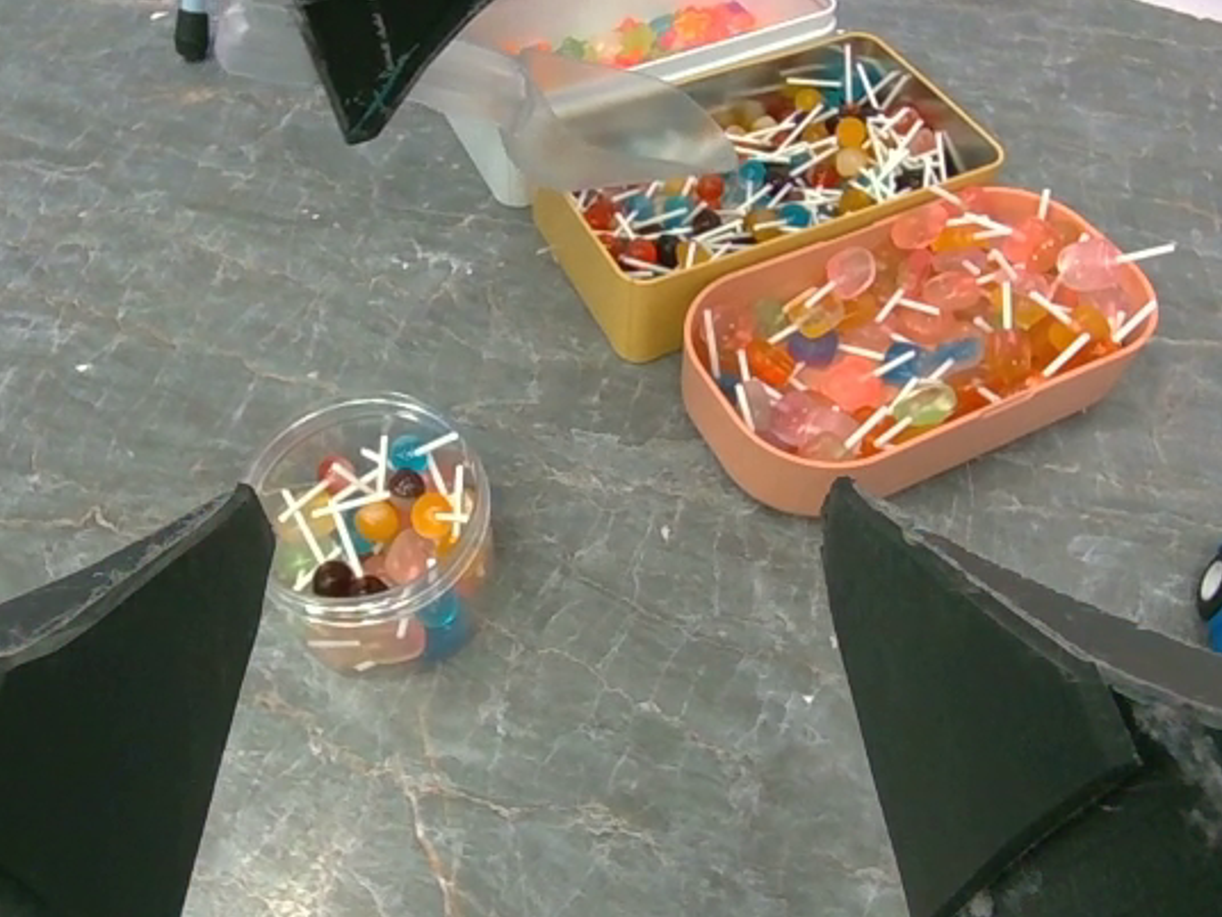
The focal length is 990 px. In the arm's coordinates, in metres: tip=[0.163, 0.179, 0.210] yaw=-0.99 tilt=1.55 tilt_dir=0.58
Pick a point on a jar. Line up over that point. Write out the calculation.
Jar: at (404, 626)
Going straight down, the gripper lands at: (571, 854)
Offset right in the image ≈ -0.053 m
Offset up in the image ≈ 0.062 m
Image right, in the arm's axes = (cos(yaw), sin(yaw)) = (cos(-0.99), sin(-0.99)) = (0.549, -0.836)
Image up, in the arm's axes = (-sin(yaw), cos(yaw)) = (0.836, 0.549)
Move = offset right · image right + offset up · image up = -0.053 · (0.549, -0.836) + 0.062 · (0.836, 0.549) = (0.023, 0.078) m
New position = tip + move = (0.163, 0.179) + (0.023, 0.078) = (0.186, 0.257) m
Distance to move = √(0.023² + 0.078²) = 0.081 m
Lined up before the move (within 0.02 m)? 0.081 ≥ 0.02, so no
